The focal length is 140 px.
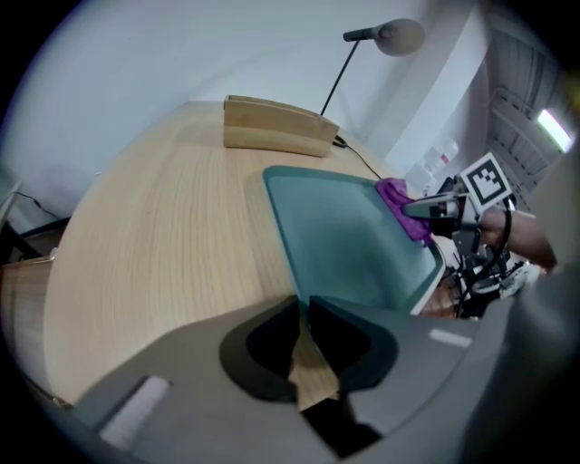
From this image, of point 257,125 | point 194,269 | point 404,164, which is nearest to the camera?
point 194,269

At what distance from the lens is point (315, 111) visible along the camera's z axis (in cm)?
67.7

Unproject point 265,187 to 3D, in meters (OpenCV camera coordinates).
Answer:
(-0.035, -0.059, 0.178)

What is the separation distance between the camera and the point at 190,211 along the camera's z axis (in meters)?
0.124

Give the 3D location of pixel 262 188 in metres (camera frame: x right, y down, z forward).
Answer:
(-0.039, -0.056, 0.176)

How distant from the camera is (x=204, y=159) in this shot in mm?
179

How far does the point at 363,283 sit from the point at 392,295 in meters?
0.050

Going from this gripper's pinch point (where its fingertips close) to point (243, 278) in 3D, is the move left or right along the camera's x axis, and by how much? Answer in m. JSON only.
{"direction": "left", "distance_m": 0.048}

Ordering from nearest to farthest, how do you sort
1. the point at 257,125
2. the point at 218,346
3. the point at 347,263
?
the point at 218,346 < the point at 347,263 < the point at 257,125

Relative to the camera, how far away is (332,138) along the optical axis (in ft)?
0.862

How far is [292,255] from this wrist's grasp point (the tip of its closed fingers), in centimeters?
3.7

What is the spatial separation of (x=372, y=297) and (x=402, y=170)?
1.407 metres

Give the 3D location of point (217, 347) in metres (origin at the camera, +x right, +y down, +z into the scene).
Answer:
(-0.031, 0.049, 0.043)

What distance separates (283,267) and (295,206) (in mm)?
83

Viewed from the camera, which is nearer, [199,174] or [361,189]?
[199,174]

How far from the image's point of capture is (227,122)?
0.178m

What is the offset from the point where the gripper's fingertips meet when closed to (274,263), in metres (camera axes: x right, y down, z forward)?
(-0.024, -0.023, 0.013)

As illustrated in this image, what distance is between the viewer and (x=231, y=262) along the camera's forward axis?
0.362ft

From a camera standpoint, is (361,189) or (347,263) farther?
(361,189)

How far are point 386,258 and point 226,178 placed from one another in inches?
9.63

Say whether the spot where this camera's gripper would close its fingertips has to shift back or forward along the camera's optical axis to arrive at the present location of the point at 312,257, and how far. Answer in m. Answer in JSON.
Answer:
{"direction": "forward", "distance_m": 0.025}

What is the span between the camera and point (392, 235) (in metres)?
0.200

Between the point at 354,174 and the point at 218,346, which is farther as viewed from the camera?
the point at 354,174

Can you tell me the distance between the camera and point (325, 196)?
0.673 feet

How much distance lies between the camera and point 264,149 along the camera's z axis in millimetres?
243

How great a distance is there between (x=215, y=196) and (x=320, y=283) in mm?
152

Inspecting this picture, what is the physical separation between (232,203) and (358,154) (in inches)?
20.20
